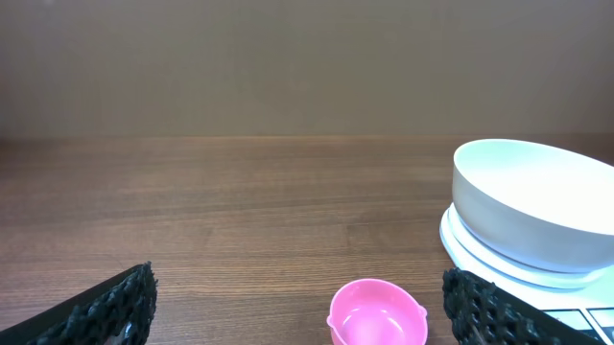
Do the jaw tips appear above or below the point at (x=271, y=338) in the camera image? Above
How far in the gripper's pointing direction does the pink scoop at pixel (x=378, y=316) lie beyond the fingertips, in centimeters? ~11.7 centimeters
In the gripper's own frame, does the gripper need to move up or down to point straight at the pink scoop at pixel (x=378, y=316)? Down
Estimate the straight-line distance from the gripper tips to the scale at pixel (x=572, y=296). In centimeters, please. ~29.7 centimeters
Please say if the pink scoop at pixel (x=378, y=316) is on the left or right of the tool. Right
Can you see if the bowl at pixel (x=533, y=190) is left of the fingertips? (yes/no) No
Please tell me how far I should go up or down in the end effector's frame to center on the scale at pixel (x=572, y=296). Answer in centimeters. 14.2 centimeters down
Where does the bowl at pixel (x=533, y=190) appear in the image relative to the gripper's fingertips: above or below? Above
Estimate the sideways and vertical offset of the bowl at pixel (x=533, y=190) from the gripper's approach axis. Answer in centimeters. 26.0 centimeters right / 10.1 centimeters down
